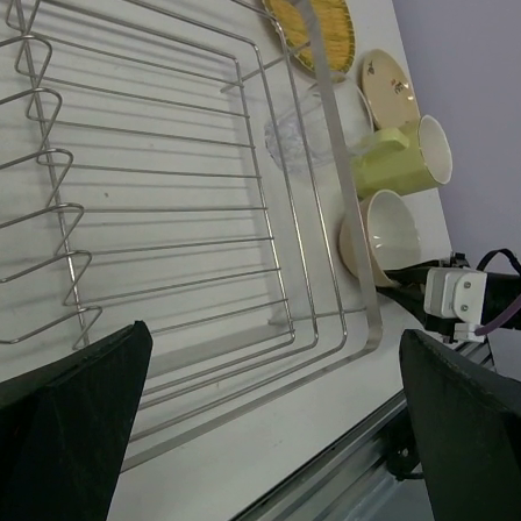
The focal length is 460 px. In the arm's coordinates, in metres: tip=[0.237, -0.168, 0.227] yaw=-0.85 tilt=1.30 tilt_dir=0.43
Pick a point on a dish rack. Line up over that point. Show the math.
Dish rack: pixel (105, 192)
Going straight down, the gripper lands at: (40, 373)
Error right in the picture ≈ 0.022 m
Error up in the picture ≈ 0.137 m
Picture right, in the arm's axes = (cos(yaw), sin(yaw)) = (cos(-0.85), sin(-0.85)) = (0.660, -0.751)
Picture up, in the arm's axes = (-sin(yaw), cos(yaw)) = (0.751, 0.660)
Move = error right * picture right + error up * picture up = 0.022 * (0.660, -0.751) + 0.137 * (0.751, 0.660) = (0.117, 0.074) m
Goal = tip + move = (0.237, -0.168) + (0.117, 0.074) = (0.354, -0.094) m
Distance to move = sqrt(0.117^2 + 0.074^2) = 0.138 m
Already lined up (within 0.02 m)? 0.138 >= 0.02, so no
